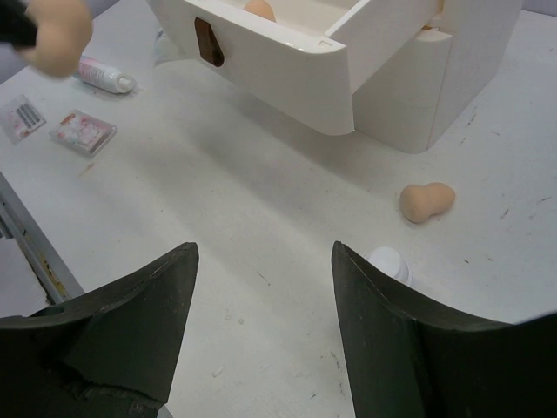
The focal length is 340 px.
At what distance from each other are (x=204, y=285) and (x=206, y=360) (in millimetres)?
81

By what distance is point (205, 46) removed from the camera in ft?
0.93

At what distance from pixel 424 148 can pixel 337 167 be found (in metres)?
0.10

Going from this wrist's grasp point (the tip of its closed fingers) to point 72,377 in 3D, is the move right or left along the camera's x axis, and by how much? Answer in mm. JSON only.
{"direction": "left", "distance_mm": 32}

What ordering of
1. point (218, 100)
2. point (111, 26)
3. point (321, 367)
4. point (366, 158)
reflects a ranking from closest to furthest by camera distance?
point (321, 367)
point (366, 158)
point (218, 100)
point (111, 26)

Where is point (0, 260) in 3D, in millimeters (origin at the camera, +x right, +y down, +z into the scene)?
(-385, 65, 466)

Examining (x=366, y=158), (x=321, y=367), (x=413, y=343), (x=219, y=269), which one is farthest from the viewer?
(x=366, y=158)

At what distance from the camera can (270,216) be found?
0.41 m

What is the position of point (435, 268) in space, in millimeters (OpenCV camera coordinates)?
(157, 55, 339)

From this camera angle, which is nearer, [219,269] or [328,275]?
[328,275]

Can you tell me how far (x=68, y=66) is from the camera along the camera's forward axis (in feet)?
0.67

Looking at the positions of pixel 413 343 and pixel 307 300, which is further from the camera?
pixel 307 300

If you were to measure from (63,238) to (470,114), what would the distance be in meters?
0.56

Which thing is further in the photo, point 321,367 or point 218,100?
point 218,100

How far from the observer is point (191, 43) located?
0.32 metres

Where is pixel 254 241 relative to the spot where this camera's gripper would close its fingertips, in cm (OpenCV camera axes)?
(-2.2, 1.5, 24.9)

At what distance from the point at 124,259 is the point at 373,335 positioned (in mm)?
401

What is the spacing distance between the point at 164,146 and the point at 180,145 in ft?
0.09

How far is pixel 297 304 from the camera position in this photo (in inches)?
13.82

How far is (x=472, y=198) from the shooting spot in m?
0.37

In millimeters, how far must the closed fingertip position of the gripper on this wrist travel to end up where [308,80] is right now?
131

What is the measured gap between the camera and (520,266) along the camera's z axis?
0.32 metres

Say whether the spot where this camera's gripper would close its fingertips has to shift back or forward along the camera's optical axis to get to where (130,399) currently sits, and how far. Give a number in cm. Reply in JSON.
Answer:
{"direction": "back", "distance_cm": 6.5}

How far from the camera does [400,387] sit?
0.07 m

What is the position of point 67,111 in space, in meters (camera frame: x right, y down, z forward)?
(-0.385, -0.186, 0.614)

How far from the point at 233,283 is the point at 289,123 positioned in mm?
239

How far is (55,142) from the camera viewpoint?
578 millimetres
